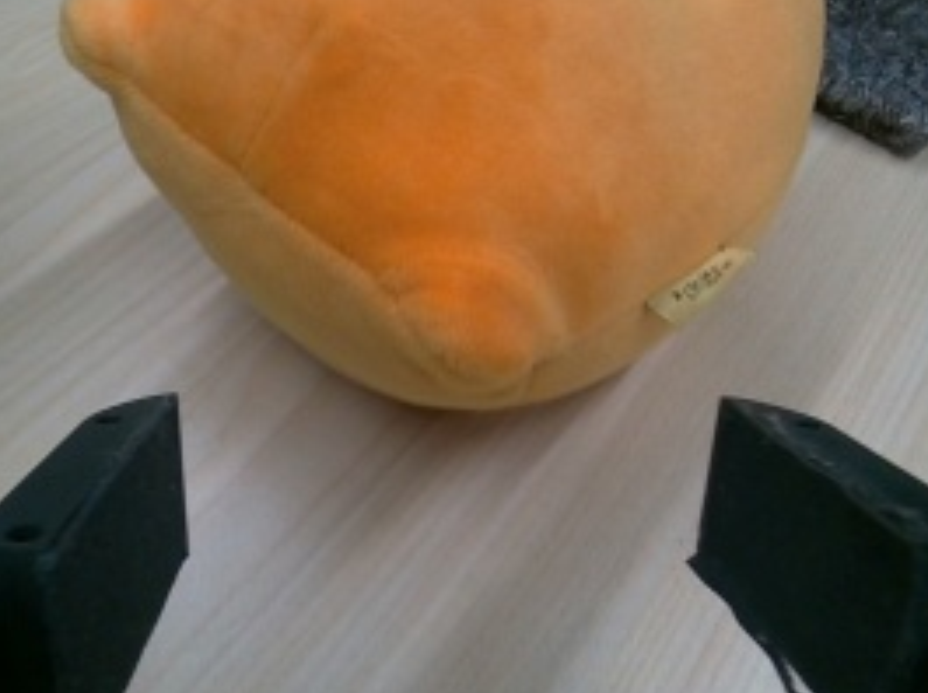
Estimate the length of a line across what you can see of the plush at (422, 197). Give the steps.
Actual span ~ 12.1 cm
Endpoints: (169, 197), (779, 197)
Span in pixels = 779 - 169 = 610 px
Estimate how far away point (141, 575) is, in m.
0.09
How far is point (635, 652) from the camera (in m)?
0.15
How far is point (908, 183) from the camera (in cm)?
23.4
